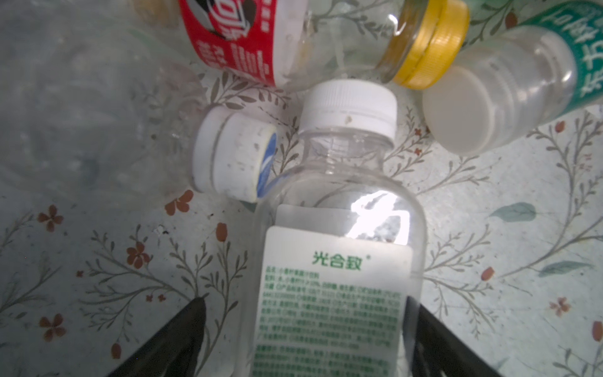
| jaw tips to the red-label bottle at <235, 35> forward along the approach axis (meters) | 0.022 |
